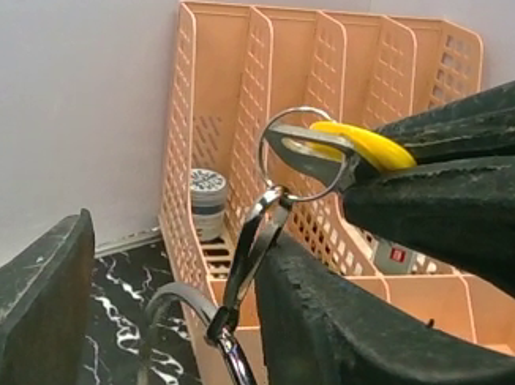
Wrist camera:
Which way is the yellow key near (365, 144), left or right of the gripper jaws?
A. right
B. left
A.
